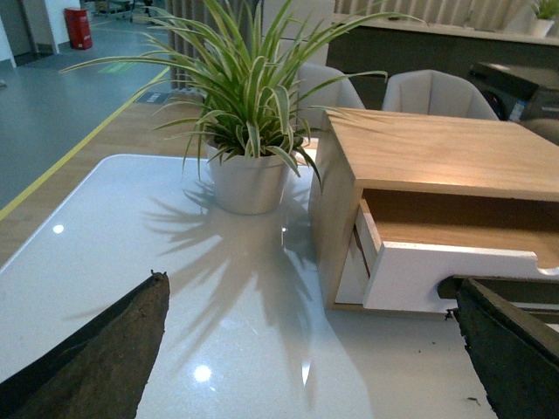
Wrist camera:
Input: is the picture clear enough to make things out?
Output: yes, it's mostly clear, though the shiny white surface has some bright glare spots.
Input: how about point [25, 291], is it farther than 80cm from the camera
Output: No
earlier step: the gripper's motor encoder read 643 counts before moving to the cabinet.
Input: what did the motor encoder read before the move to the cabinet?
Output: 643 counts
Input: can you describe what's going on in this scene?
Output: a glossy white tabletop holds a potted plant with long striped leaves and a light wood cabinet with a white-fronted drawer. two dark gripper fingers reach in from the bottom corners. behind are grey chairs, a dark counter and a floor with a yellow line.
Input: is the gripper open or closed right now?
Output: it's open, with the two fingers spread wide apart.
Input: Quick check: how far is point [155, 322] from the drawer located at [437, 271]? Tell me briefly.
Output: 28cm or so.
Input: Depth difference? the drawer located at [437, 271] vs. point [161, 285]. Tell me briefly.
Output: Just about 22cm.
